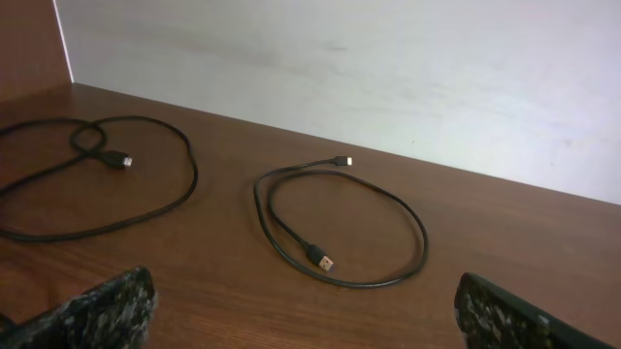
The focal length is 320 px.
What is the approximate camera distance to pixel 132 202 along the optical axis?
364 mm

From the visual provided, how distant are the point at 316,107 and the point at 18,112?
1.594 ft

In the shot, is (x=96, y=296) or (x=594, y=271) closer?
(x=96, y=296)

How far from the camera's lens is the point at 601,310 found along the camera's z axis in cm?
35.4

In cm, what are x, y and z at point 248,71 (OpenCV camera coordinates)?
(-11.7, -19.4, 58.8)

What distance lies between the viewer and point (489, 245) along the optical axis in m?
0.42

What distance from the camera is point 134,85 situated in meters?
0.63

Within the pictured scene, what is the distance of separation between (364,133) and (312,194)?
0.733 feet

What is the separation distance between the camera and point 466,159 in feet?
2.01

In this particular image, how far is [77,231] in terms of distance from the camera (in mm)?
313

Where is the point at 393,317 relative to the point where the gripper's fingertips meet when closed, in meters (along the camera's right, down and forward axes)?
(0.078, 0.100, 0.200)

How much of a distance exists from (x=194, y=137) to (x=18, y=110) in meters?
0.28

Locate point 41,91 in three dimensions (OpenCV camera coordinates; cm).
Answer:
(-49.8, -15.4, 57.4)

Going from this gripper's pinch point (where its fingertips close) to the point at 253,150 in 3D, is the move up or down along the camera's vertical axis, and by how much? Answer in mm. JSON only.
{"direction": "up", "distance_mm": 75}

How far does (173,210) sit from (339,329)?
227mm

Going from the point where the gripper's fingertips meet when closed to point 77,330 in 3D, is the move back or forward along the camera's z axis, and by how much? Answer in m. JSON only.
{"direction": "back", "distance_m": 0.032}

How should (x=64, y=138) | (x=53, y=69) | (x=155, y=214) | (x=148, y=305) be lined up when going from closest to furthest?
1. (x=148, y=305)
2. (x=155, y=214)
3. (x=64, y=138)
4. (x=53, y=69)

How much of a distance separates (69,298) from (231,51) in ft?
1.51

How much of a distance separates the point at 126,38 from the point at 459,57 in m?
0.60

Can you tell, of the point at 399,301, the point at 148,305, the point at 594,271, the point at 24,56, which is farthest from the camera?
the point at 24,56

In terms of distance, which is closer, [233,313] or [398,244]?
[233,313]

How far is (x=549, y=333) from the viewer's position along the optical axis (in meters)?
0.06

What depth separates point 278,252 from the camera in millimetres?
336

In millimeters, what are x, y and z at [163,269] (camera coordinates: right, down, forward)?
(-139, 88, 293)

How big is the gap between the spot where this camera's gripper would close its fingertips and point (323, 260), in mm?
242

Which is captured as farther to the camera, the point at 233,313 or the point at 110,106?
the point at 110,106

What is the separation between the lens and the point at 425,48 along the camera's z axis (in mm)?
533
